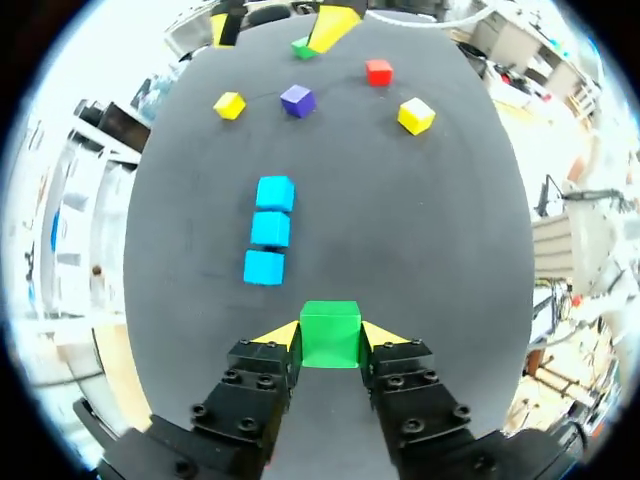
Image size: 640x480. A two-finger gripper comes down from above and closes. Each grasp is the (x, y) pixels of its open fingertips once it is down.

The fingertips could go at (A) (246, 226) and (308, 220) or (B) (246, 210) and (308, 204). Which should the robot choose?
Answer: A

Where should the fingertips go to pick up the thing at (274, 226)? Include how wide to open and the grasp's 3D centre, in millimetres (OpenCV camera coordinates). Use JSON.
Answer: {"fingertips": [[244, 220], [311, 242]], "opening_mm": 83, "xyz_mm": [-57, -15, 216]}

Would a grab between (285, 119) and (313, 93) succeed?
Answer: Yes

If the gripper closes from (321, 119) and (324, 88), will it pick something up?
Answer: No

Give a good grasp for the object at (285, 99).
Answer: [[273, 110], [327, 103]]

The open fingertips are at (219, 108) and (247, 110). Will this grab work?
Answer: Yes

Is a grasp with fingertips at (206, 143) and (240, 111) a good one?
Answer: No

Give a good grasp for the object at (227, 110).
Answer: [[213, 114], [251, 109]]

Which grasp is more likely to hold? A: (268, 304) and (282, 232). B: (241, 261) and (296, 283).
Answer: B

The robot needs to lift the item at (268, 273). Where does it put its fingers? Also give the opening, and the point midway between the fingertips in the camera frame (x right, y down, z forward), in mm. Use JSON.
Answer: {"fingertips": [[243, 251], [297, 283]], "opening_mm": 71, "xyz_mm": [-63, 24, 212]}

